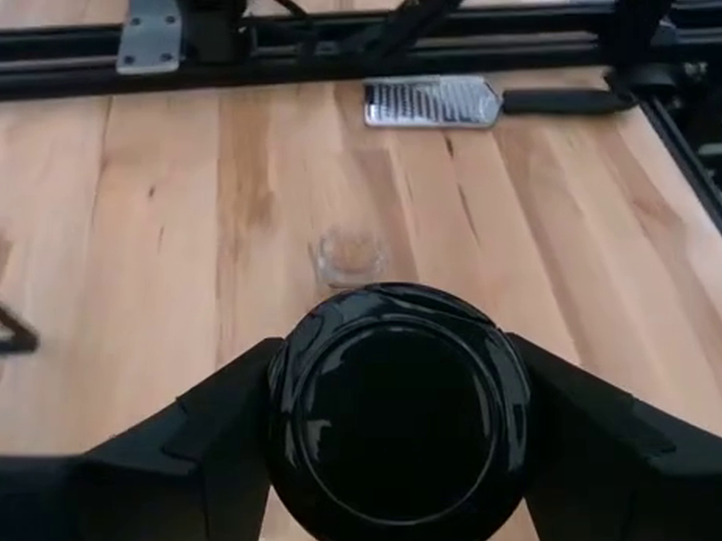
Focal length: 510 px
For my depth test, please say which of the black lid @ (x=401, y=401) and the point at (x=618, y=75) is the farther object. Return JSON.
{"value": "point at (x=618, y=75)"}

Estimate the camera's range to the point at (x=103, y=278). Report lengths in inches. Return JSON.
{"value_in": 12.9}

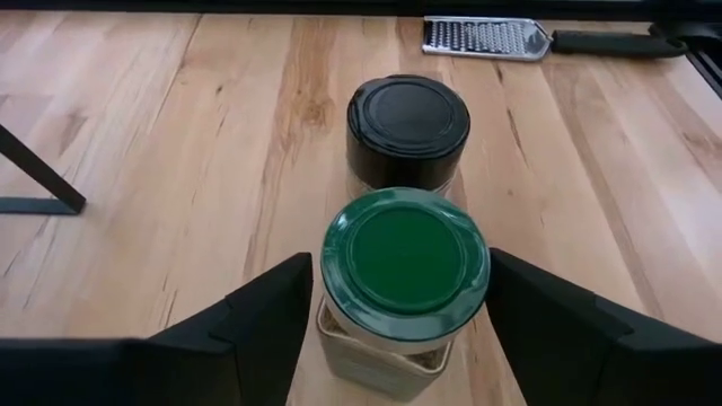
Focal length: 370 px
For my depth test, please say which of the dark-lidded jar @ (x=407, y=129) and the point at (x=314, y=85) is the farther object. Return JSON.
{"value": "point at (x=314, y=85)"}

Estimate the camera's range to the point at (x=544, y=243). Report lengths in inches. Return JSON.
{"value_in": 8.7}

